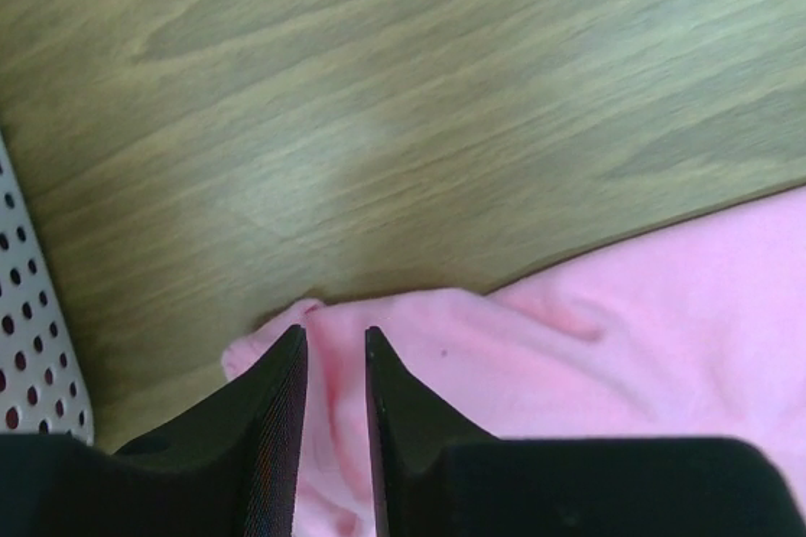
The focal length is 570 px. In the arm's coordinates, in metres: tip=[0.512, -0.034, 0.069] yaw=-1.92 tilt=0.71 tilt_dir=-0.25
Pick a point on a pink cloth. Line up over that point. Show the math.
Pink cloth: at (675, 329)
Where the gripper would land: (351, 291)
Gap right in the image ≈ 0.107 m
Gap up in the image ≈ -0.011 m
Image right, in the arm's axes = (cos(yaw), sin(yaw)) = (cos(-1.92), sin(-1.92)) = (-0.342, -0.940)
Image up, in the arm's axes = (-sin(yaw), cos(yaw)) = (0.940, -0.342)
Move = gap right × image right + gap up × image up = 0.107 × (-0.342, -0.940) + (-0.011) × (0.940, -0.342) = (-0.047, -0.097) m
Goal = tip + move = (0.512, -0.034) + (-0.047, -0.097) = (0.465, -0.131) m
Length of the move = √((-0.047)² + (-0.097)²) = 0.108 m
Lined up before moving (within 0.02 m)? 0.108 ≥ 0.02, so no
